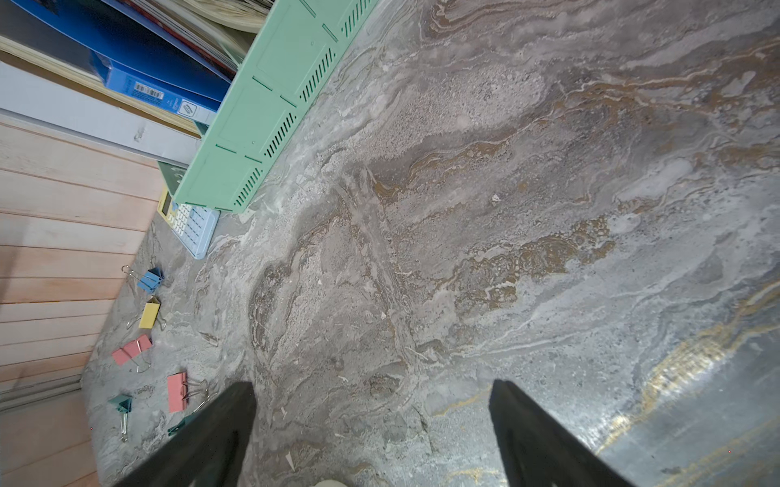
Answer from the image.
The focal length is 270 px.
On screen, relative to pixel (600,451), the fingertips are higher.
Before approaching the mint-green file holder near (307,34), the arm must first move 7.1cm left and 13.9cm up.
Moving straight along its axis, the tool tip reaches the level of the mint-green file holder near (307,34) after 27.2cm.
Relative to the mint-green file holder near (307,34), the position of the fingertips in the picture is lower.
